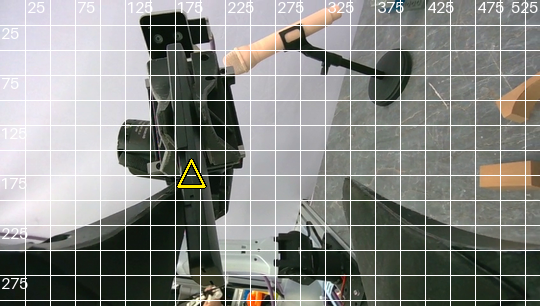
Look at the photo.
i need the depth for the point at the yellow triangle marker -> Roughly 4.7 inches
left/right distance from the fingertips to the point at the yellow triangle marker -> Left: 1.3 inches
